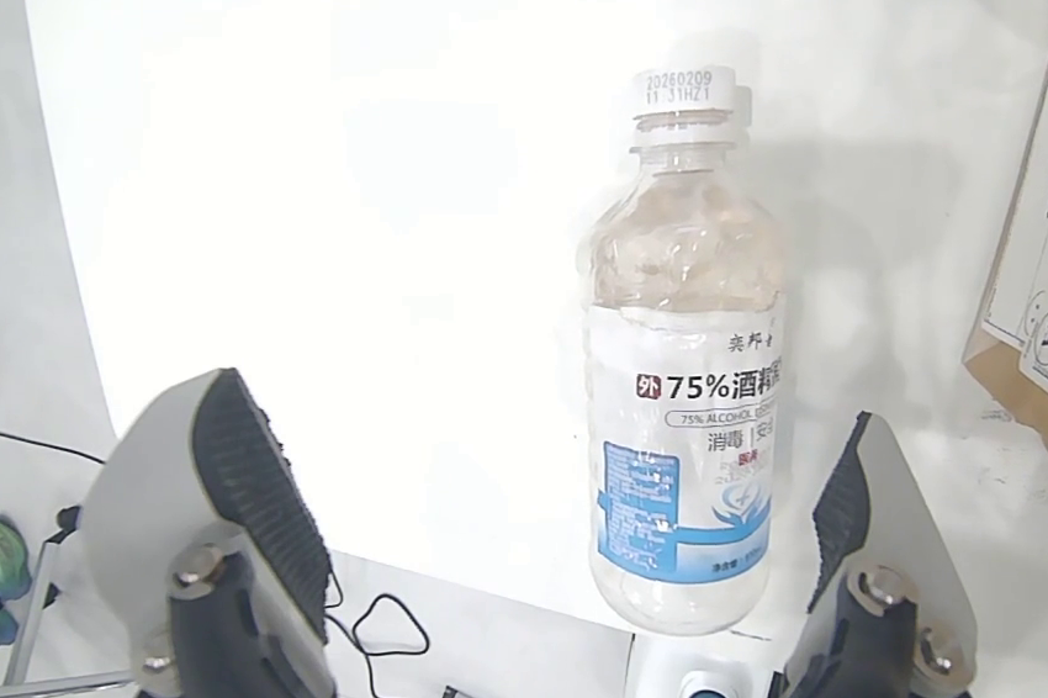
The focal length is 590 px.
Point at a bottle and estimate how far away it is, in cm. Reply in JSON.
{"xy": [683, 337], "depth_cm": 16.4}
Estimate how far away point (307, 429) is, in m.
0.296
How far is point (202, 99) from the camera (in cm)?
24.0
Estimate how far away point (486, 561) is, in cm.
29.9
